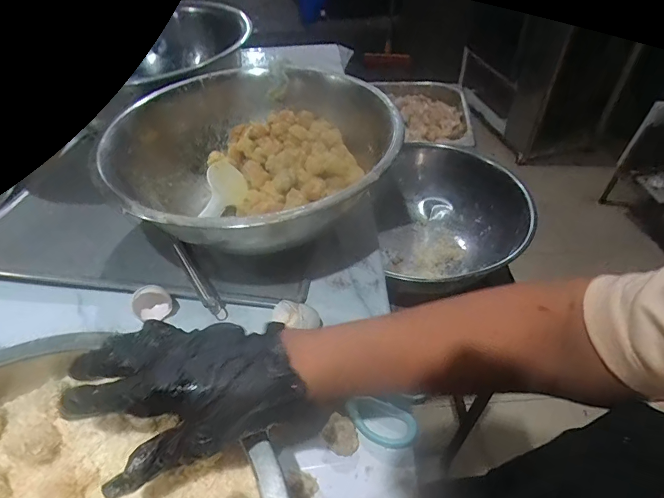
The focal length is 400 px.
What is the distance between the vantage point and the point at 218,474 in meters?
0.31

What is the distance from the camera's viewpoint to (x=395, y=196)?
0.72 m

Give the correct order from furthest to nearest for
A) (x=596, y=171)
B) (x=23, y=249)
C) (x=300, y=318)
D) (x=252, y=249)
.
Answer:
1. (x=596, y=171)
2. (x=23, y=249)
3. (x=252, y=249)
4. (x=300, y=318)

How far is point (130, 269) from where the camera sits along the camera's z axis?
479 mm

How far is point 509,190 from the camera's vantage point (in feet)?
2.18

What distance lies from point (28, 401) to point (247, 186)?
34.1 centimetres

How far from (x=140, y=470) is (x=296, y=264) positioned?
28.5 centimetres

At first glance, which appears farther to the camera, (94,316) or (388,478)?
(94,316)

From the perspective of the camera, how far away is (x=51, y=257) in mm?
491

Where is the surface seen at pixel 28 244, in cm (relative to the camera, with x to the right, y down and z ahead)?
(-39.0, -0.6, 51.0)

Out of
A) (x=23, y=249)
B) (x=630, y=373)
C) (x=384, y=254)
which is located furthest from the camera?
(x=384, y=254)

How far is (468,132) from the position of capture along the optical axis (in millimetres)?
721

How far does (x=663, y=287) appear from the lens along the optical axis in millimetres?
225

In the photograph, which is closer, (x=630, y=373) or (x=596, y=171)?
(x=630, y=373)

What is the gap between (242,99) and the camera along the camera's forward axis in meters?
0.59

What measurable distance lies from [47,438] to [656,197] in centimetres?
200.4

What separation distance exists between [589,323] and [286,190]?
0.34m

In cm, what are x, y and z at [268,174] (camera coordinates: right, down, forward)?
(-8.7, -10.2, 54.5)

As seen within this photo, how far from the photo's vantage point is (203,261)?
474 millimetres

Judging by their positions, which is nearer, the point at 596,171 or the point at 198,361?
the point at 198,361

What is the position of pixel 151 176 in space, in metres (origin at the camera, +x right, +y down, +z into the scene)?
(-0.234, -0.095, 0.516)

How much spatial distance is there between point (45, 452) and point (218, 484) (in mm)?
139

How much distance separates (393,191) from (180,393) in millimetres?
556
